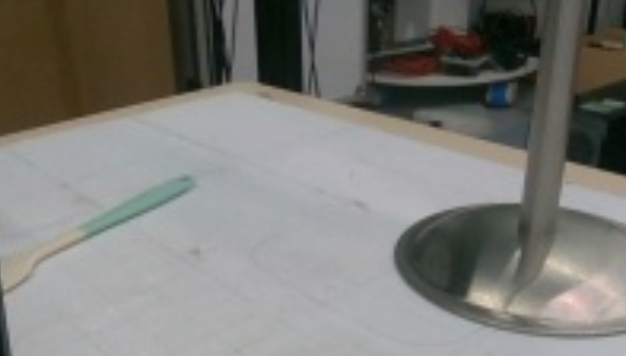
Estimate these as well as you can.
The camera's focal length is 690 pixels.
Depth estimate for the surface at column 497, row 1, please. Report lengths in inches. around 143.2in
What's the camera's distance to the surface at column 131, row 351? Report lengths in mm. around 306mm
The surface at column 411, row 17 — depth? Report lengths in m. around 3.371m
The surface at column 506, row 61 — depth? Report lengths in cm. around 320.4cm
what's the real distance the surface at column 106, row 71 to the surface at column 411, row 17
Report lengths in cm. around 182.8cm
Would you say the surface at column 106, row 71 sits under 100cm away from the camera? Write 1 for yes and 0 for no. 0
